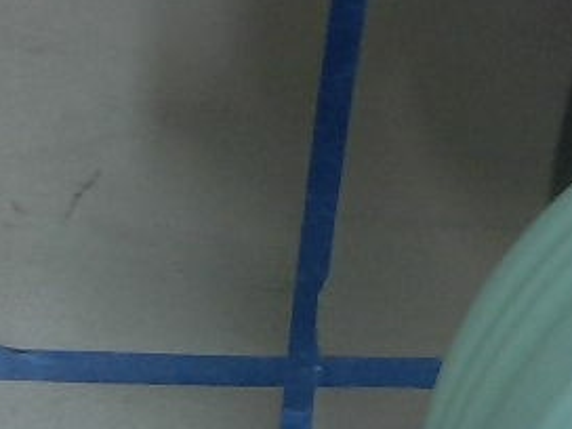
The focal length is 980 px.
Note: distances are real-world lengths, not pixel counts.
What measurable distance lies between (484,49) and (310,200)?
0.068 m

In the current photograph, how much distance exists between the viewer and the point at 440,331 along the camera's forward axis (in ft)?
1.008

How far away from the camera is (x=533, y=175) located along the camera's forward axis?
296 mm

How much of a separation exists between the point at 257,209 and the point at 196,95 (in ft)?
0.125

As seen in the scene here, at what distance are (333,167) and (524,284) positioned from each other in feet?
0.494

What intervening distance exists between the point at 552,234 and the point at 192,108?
0.505 ft

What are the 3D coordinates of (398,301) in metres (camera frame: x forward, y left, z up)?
(0.303, -0.035, -0.027)

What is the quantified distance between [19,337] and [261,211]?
0.079 m

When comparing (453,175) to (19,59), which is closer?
(19,59)

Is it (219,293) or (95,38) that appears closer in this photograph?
(95,38)

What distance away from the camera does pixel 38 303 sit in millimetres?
289

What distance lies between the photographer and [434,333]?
1.007 ft

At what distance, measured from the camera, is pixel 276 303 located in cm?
29.8

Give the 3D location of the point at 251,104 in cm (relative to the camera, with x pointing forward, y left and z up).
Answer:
(28.1, 1.0, 3.2)

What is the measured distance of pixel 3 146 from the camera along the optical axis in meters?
0.276

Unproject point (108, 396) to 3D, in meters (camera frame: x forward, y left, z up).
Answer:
(0.298, 0.053, -0.054)

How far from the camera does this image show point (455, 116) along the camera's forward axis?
0.289 meters

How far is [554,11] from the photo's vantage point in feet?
0.928

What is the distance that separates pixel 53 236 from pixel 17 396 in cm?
5.0

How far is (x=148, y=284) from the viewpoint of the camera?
0.956 feet

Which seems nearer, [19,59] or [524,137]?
[19,59]
